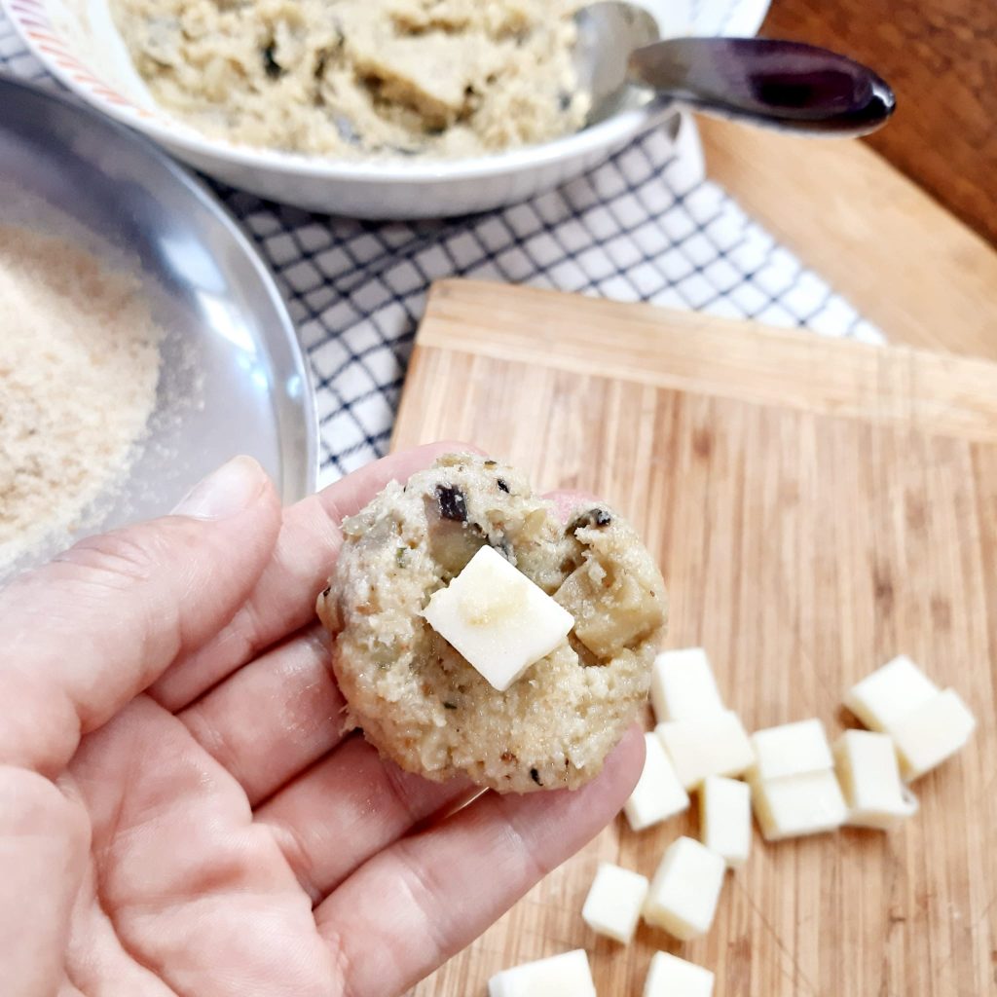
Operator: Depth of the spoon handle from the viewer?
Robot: 51.5 cm.
